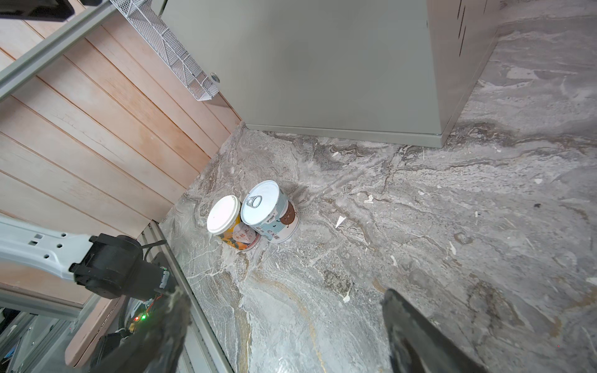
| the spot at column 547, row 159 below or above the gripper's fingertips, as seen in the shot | above |
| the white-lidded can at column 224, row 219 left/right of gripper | left |
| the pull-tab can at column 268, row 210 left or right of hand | left |
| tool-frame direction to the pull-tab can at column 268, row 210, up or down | down |
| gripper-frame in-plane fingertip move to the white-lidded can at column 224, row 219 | left: 9 cm, down: 11 cm |
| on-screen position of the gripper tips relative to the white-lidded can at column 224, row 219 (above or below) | below |
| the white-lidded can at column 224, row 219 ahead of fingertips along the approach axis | 21 cm |
